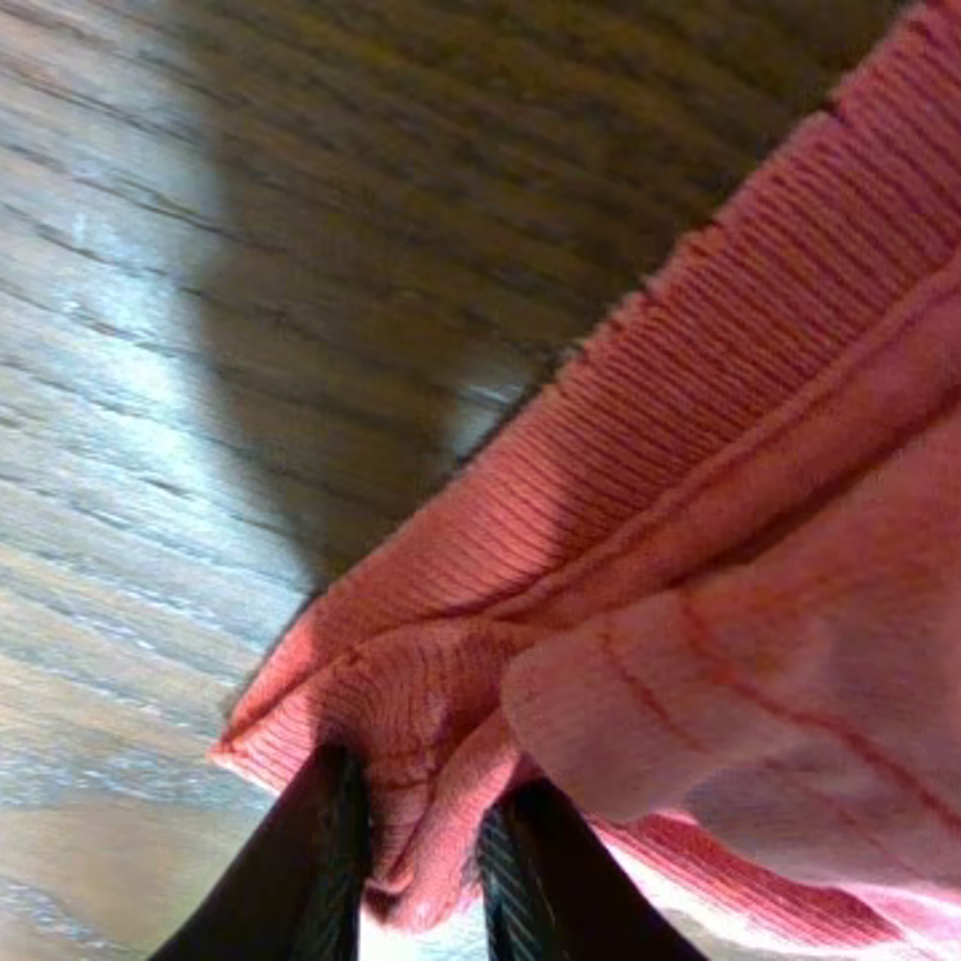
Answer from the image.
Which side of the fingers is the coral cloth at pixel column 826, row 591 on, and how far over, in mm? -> Right: 33 millimeters.
